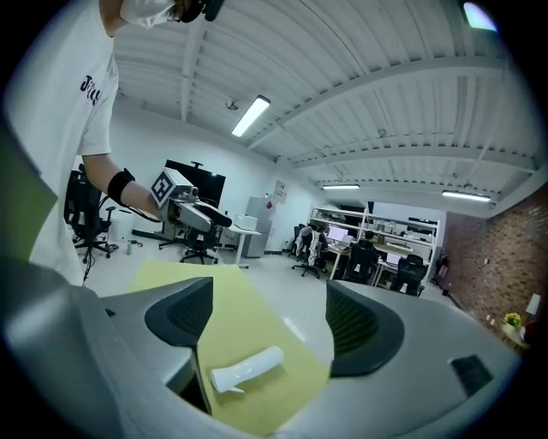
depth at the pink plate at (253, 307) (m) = Pink plate not visible
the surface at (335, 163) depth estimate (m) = 2.6
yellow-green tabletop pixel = (224, 302)
